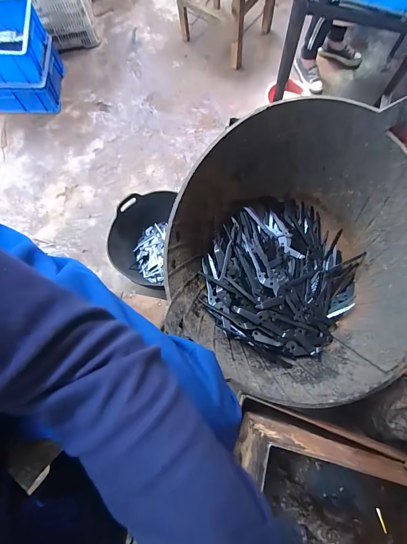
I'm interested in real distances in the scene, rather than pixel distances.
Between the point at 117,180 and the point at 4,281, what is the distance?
141.9 centimetres

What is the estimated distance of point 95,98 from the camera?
1.711 m

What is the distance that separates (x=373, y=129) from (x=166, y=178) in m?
1.219

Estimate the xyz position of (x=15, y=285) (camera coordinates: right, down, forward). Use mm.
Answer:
(-99, 8, 150)

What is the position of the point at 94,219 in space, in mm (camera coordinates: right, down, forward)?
(-527, -248, 1386)

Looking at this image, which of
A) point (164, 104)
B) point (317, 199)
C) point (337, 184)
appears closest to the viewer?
point (337, 184)

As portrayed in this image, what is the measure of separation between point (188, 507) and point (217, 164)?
1.363 ft

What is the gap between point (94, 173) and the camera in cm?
148.6

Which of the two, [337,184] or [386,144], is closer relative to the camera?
[386,144]

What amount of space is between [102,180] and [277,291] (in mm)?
1283

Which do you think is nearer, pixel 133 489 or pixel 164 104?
pixel 133 489

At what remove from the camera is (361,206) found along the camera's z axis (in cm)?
49.5

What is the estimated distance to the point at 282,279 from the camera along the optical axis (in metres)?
0.497

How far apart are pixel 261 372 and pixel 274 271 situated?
0.624ft

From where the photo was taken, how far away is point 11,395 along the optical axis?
14.3 cm

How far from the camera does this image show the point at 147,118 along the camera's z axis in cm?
163.7

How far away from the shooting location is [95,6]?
1.958 m

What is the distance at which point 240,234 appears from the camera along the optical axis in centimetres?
53.7

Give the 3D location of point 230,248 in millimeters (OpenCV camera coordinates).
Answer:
(55, -40, 505)

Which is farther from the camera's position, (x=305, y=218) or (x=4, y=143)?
(x=4, y=143)

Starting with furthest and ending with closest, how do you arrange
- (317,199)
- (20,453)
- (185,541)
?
(317,199) > (20,453) > (185,541)

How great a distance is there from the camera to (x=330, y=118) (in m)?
0.408

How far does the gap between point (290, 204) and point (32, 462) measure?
637 mm
